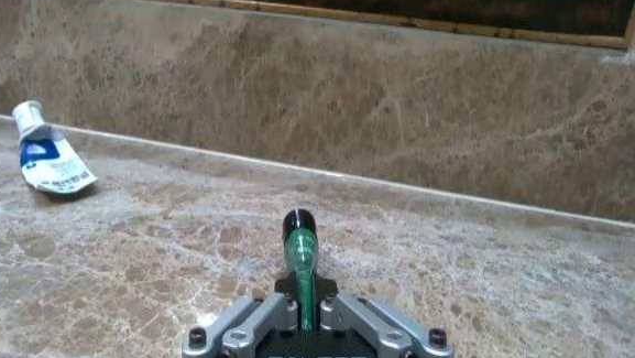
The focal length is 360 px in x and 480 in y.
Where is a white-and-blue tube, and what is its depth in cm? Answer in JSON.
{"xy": [50, 155], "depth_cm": 37.3}
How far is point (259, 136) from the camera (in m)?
0.41
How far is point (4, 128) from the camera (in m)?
0.43
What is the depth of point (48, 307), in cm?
21.7
